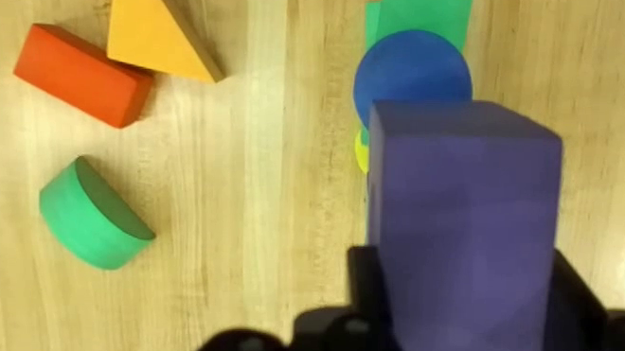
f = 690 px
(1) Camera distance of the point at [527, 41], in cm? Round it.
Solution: 48 cm
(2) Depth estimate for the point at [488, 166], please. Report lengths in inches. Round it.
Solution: 6 in
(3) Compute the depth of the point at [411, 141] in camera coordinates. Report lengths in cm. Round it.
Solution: 15 cm
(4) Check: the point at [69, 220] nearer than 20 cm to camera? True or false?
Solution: false
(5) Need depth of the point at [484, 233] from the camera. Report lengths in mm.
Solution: 152 mm
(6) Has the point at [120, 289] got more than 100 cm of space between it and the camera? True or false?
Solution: false
